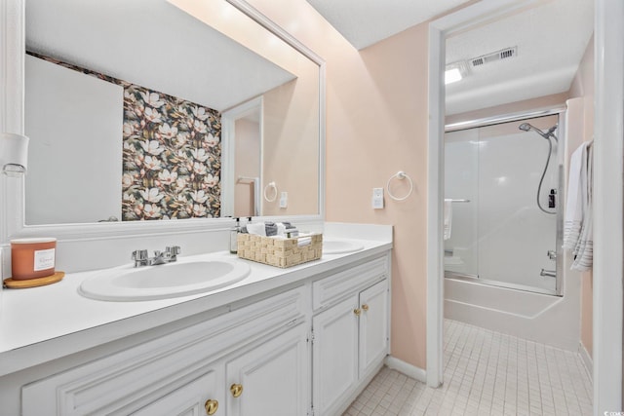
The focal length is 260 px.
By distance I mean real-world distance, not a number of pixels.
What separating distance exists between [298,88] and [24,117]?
143 centimetres

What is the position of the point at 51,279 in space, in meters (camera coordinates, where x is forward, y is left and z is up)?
(0.79, 0.80, -0.22)

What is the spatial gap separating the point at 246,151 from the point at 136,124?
55cm

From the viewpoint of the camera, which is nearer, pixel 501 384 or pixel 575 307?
pixel 501 384

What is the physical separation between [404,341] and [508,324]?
1.16 m

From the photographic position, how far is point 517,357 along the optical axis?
71.8 inches

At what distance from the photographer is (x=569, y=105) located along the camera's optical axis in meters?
1.87

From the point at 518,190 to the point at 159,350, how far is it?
10.5 feet

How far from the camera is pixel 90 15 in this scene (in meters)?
0.97

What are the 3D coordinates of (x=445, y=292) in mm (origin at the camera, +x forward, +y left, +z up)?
(2488, -1277, -814)

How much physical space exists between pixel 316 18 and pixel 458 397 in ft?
8.63

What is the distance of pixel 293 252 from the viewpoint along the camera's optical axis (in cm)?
105

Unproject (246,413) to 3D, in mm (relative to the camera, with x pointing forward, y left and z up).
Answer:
(824, 209, -654)

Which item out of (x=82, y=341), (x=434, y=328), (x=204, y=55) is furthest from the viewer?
(x=434, y=328)

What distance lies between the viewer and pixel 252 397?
84 centimetres

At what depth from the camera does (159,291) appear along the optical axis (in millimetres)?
685

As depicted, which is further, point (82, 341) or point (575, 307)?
point (575, 307)

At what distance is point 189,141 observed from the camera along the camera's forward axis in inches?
47.9

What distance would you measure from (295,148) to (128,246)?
3.87 ft

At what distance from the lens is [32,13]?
33.9 inches

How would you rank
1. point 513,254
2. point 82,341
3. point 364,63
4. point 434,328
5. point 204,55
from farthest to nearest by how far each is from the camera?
point 513,254
point 364,63
point 434,328
point 204,55
point 82,341

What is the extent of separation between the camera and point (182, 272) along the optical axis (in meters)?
1.04

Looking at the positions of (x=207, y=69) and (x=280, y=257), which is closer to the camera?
(x=280, y=257)
